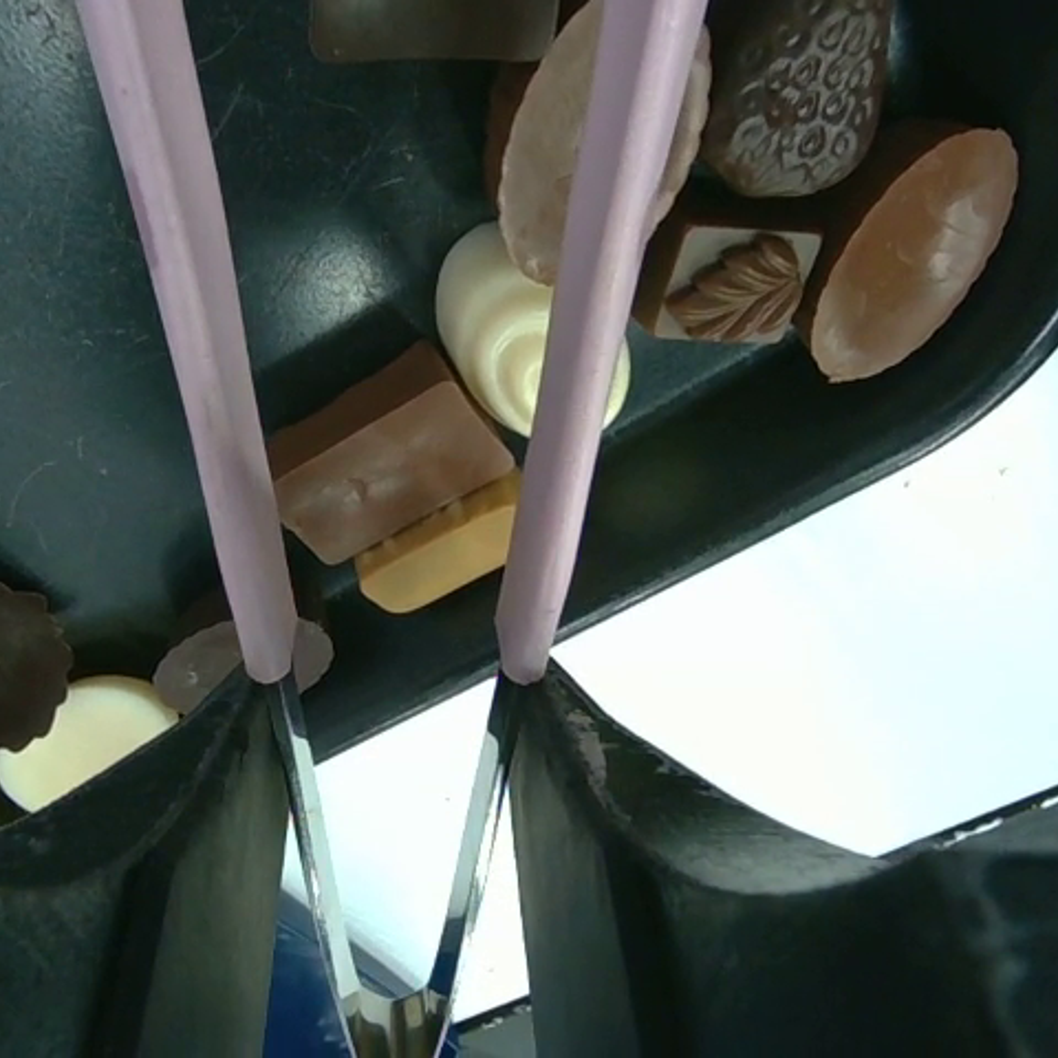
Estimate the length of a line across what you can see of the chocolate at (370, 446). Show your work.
True size ≈ 2.3 cm
Opposite edges: (340, 398), (416, 519)
Size in the image = √((416 − 340)² + (519 − 398)²) = 143 px
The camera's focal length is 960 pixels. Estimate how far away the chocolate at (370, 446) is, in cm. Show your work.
Depth = focal length × true size ÷ size in the image = 960 × 2.3 ÷ 143 = 15.4 cm
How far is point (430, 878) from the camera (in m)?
0.279
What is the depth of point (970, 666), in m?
0.239
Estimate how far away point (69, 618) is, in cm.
18.3
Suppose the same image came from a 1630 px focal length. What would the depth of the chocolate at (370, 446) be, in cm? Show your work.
Depth = focal length × true size ÷ size in the image = 1630 × 2.3 ÷ 143 = 26.2 cm
